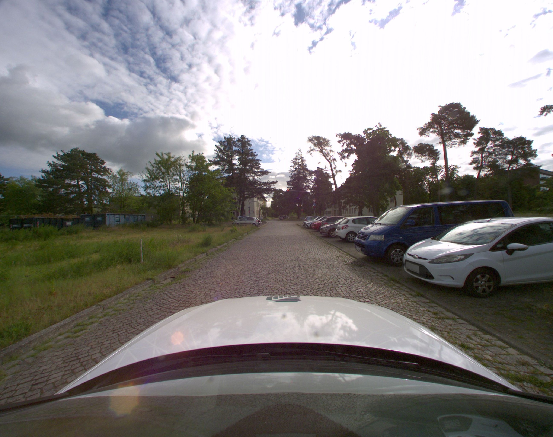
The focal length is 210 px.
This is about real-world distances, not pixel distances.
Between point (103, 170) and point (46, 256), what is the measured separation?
217 ft

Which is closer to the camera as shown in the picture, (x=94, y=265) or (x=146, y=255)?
(x=94, y=265)

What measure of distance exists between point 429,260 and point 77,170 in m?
71.5

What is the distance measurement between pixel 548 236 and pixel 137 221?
32060mm

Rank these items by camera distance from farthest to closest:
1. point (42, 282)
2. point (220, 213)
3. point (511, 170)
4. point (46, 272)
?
1. point (511, 170)
2. point (220, 213)
3. point (46, 272)
4. point (42, 282)

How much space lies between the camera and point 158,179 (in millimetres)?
25675

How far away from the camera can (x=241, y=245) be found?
10966 millimetres

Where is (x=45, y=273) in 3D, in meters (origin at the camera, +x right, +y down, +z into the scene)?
(-6.00, 1.42, 5.29)

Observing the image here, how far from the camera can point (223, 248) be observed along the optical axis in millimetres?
10655

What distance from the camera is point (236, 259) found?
299 inches

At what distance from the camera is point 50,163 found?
45460mm

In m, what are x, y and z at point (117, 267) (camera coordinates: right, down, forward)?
(-4.58, 1.39, 5.84)

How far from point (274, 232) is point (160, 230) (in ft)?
39.6

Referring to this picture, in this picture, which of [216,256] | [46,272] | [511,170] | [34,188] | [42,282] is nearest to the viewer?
[42,282]

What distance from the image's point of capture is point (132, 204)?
2161 inches

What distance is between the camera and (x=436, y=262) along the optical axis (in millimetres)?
4295

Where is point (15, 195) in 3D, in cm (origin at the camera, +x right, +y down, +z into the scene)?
(-6445, -528, 5032)

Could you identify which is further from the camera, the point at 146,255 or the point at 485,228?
the point at 146,255

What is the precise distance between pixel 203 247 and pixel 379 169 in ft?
98.3

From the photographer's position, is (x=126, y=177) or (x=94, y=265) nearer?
(x=94, y=265)

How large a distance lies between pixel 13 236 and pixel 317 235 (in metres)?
19.5

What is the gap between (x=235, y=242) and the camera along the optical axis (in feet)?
41.8

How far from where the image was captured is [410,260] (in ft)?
15.9
